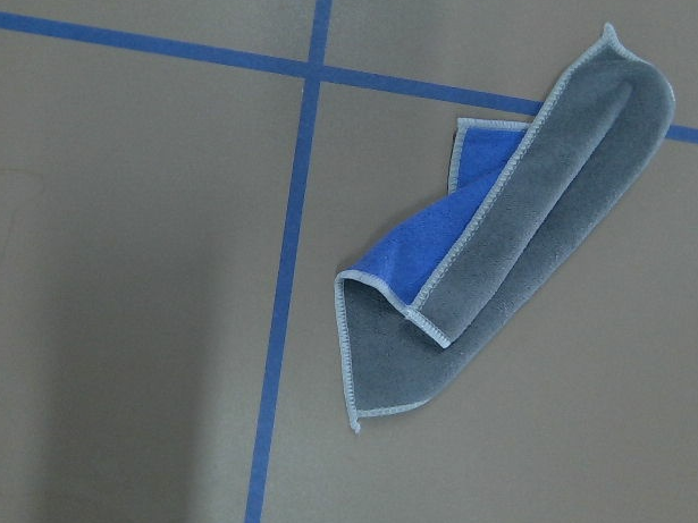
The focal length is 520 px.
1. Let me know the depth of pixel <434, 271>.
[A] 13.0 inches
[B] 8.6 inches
A
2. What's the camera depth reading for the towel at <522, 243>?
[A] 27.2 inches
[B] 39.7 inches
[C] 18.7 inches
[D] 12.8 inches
D
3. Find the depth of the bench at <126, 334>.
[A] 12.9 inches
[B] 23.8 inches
A
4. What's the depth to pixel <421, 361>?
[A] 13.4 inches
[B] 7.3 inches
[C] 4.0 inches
A
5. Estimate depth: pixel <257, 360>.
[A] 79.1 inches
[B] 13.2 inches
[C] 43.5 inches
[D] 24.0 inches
B
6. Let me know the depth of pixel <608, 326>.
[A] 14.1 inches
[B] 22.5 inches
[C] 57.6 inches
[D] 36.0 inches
A
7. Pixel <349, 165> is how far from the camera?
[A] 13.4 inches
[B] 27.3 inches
A
